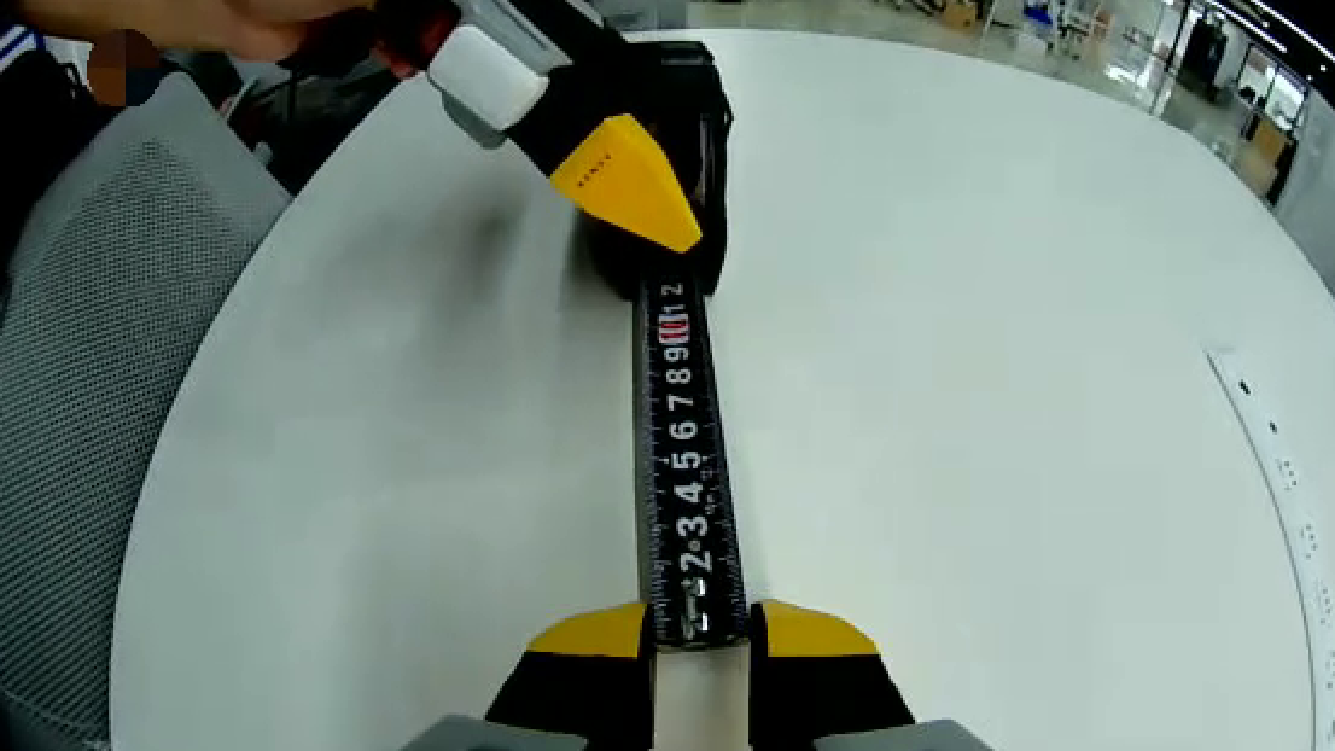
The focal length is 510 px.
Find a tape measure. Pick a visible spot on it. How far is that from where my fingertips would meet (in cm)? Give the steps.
Where the fingertips would meet: pixel (720, 584), depth ≈ 12.5 cm
Tape measure: pixel (691, 561), depth ≈ 11.3 cm
Ahead = object depth − fingertip depth = 11.3 − 12.5 = -1.2 cm
Right of the fingertips ≈ -0.7 cm
Down from the fingertips ≈ -1.2 cm
Distance = √(ahead² + right² + down²) = √((-1.2)² + (-0.7)² + (-1.2)²) = 1.8 cm
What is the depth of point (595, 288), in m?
0.208
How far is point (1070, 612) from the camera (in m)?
0.122
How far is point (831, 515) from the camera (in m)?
0.150
